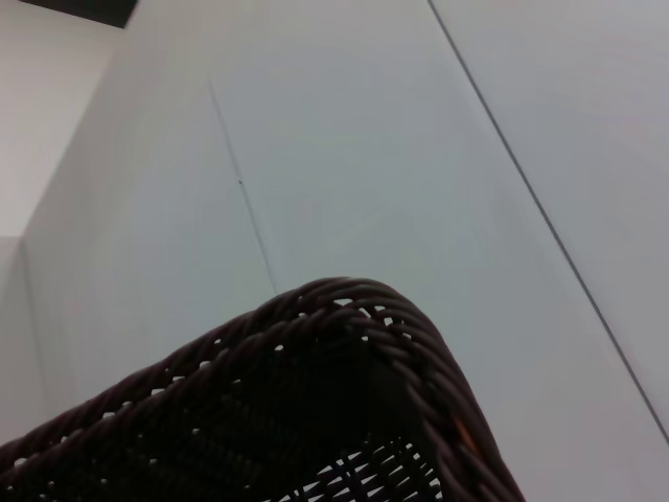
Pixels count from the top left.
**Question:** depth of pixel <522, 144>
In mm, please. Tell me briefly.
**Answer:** Along the camera's viewing axis, pixel <522, 144> is 569 mm out.

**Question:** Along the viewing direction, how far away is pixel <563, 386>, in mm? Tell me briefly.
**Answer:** The depth of pixel <563, 386> is 519 mm.

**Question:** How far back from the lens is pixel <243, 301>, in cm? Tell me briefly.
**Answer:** Pixel <243, 301> is at a depth of 85.6 cm.

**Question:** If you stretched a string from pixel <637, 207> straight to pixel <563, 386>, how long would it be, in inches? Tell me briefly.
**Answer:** Pixel <563, 386> lies at a distance from pixel <637, 207> of about 6.0 in.

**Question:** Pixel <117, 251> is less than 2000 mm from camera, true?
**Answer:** yes

